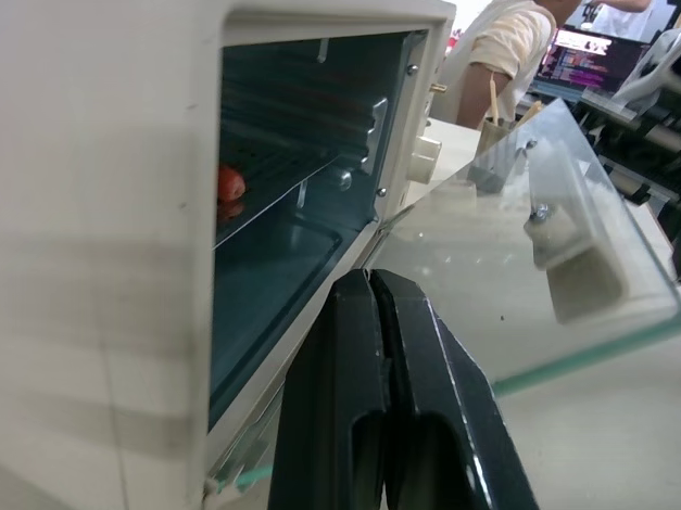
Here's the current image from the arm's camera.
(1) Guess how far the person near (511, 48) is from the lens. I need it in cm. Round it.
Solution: 100 cm
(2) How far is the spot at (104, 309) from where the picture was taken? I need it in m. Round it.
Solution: 0.09 m
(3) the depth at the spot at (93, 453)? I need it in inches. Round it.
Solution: 5 in
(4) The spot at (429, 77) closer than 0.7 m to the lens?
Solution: yes
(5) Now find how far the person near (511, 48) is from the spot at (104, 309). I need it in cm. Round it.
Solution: 113 cm
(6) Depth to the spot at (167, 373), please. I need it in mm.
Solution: 98 mm
